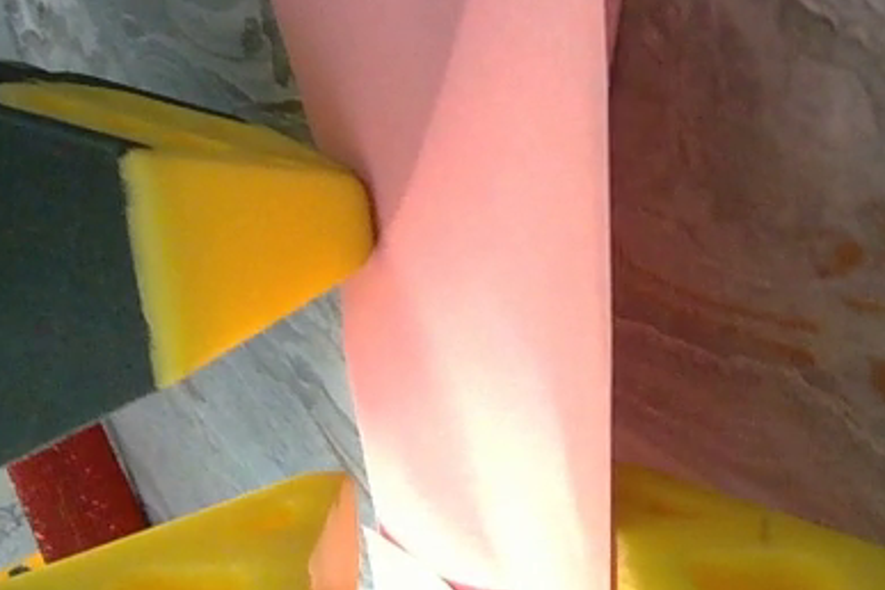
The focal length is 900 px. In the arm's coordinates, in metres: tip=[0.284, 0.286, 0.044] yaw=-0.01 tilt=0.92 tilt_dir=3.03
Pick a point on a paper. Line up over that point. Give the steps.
Paper: pixel (447, 56)
Going straight down, the gripper lands at: (651, 405)
Gap right in the picture ~ -0.035 m
Gap up in the picture ~ 0.038 m
Picture right, in the arm's axes = (cos(yaw), sin(yaw)) = (cos(-0.01), sin(-0.01)) = (1.000, -0.010)
Picture up, in the arm's axes = (-sin(yaw), cos(yaw)) = (0.010, 1.000)
Move = gap right * picture right + gap up * picture up = -0.035 * (1.000, -0.010) + 0.038 * (0.010, 1.000) = (-0.035, 0.038) m
New position = tip + move = (0.284, 0.286) + (-0.035, 0.038) = (0.249, 0.324) m
Distance to move = sqrt((-0.035)**2 + 0.038**2) = 0.052 m
Lined up already (within 0.02 m)? 0.052 >= 0.02, so no
